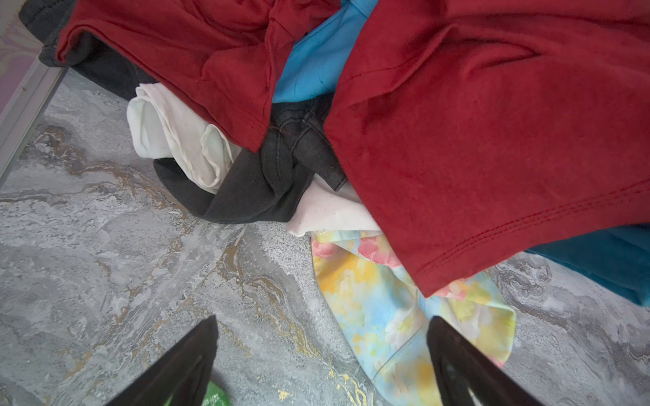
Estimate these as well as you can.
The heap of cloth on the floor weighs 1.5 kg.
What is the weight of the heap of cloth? 1.5 kg
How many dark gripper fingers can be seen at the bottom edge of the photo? There are two dark gripper fingers at the bottom edge.
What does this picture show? A heap of red, blue, white, dark grey and multicoloured cloth items lies on a grey marble-patterned floor, with two blurry dark gripper fingers in the foreground.
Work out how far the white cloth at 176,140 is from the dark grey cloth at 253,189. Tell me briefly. Roughly 6.4 centimetres in a straight line.
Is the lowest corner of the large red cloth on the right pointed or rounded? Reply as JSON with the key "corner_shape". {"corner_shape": "pointed"}
